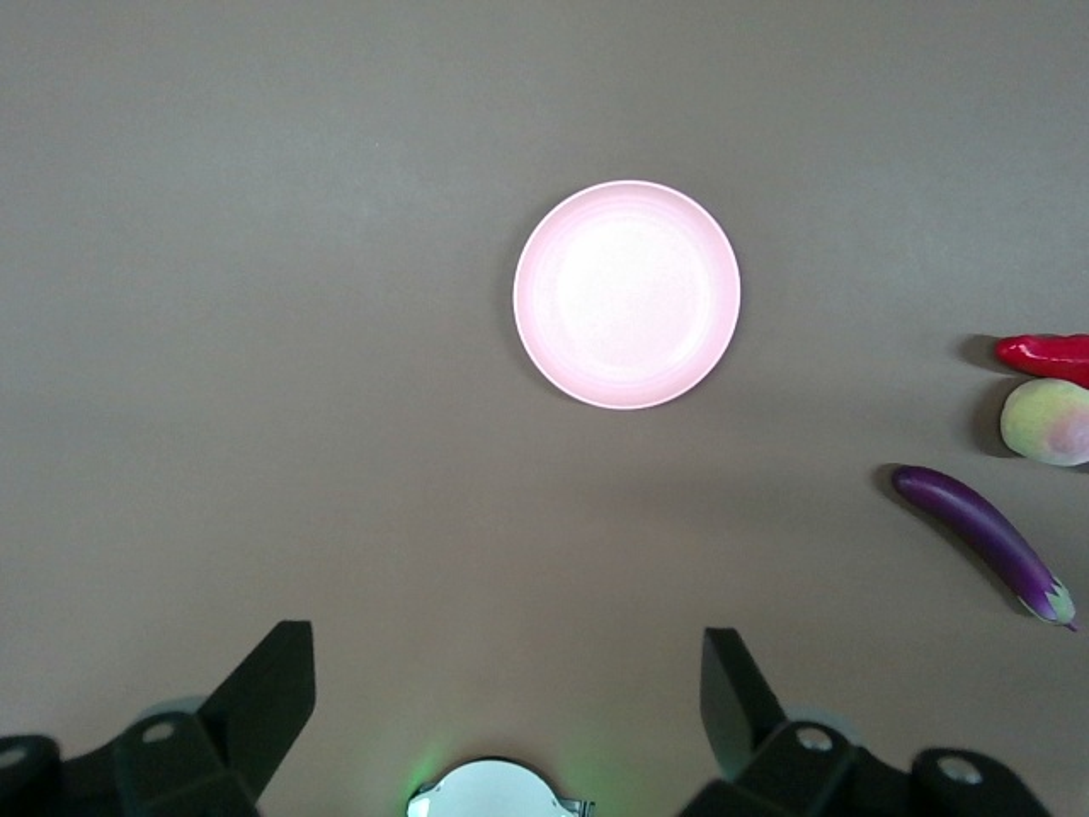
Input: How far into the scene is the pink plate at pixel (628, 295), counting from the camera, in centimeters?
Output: 59.4
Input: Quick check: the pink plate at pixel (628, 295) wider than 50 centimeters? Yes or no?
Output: no
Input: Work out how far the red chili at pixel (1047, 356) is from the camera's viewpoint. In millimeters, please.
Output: 564
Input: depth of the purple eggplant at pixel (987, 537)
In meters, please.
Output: 0.591
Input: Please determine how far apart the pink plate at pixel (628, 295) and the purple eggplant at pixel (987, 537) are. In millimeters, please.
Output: 391
